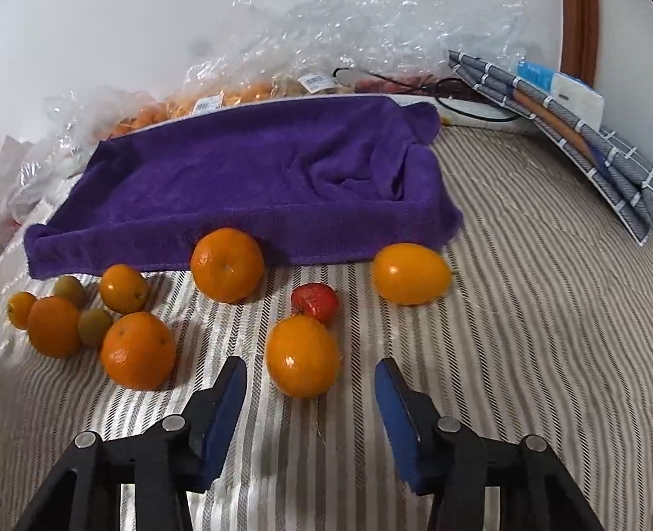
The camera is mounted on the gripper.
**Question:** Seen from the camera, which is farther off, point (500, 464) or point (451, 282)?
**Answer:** Point (451, 282).

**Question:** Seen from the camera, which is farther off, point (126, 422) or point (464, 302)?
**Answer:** Point (464, 302).

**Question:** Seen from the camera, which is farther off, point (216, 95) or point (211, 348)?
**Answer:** Point (216, 95).

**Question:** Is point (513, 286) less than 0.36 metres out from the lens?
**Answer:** Yep.

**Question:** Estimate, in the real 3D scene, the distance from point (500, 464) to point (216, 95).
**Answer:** 0.483 metres.

